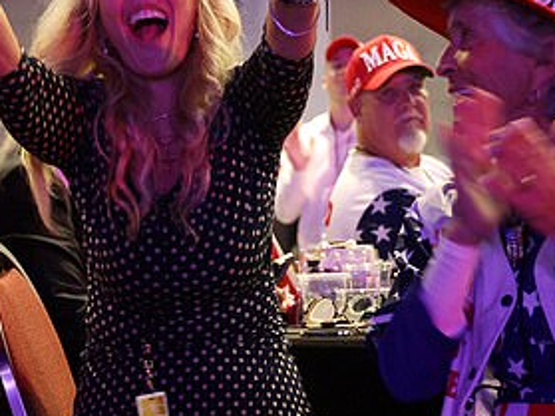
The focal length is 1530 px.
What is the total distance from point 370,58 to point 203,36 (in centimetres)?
249

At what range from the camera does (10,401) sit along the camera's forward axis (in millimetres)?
2287

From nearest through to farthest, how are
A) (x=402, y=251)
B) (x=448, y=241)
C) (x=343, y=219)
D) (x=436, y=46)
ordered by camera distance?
(x=448, y=241) → (x=402, y=251) → (x=343, y=219) → (x=436, y=46)

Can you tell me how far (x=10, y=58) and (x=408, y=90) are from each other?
8.36 ft

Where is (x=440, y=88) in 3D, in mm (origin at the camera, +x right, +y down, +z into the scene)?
(1186, -869, 11299)

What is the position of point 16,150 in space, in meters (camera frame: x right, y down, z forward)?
(-0.54, -0.12, 3.12)

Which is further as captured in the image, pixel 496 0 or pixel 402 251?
pixel 402 251

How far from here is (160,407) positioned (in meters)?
2.26

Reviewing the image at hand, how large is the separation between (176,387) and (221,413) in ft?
0.26

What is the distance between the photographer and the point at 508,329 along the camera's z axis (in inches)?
84.1

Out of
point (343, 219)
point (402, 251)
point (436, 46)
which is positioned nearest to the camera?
point (402, 251)

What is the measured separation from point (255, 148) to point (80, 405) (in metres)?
0.50

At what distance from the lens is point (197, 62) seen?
2.50m

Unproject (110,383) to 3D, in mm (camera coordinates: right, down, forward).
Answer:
(-256, 269, 2326)

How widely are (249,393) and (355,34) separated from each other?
9412 millimetres

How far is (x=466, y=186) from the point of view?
2.00m

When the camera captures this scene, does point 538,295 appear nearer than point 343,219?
Yes

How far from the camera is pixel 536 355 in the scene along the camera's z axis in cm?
211

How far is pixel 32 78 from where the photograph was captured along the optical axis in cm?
239

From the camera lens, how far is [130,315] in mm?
2357

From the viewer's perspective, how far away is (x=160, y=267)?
7.67 ft

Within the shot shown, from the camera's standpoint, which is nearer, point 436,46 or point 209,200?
point 209,200

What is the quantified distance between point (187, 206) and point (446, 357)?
48cm
